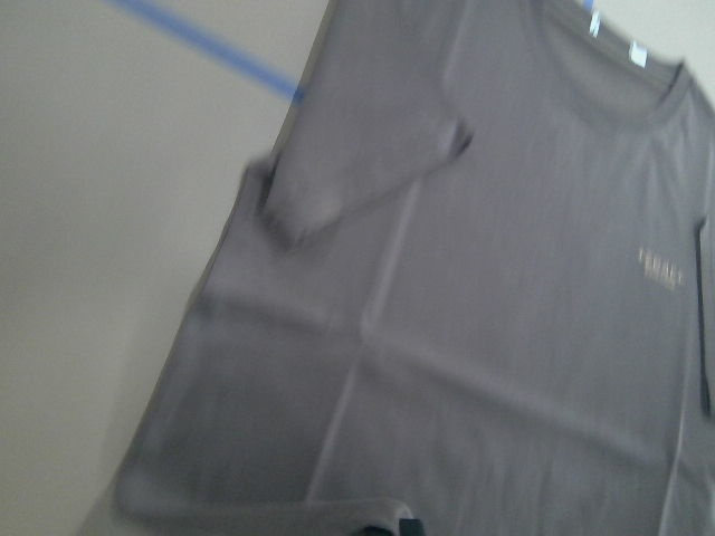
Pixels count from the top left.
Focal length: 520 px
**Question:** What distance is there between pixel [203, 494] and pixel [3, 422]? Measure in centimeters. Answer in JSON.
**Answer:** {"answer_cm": 10.7}

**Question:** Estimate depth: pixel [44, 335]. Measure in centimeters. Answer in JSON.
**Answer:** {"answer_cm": 27.7}

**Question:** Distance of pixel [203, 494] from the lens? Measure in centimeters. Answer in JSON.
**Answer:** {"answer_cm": 28.2}

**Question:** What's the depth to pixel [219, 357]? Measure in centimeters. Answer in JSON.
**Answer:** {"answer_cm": 30.3}

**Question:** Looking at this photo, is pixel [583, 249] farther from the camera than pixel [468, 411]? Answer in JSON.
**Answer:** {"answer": true}

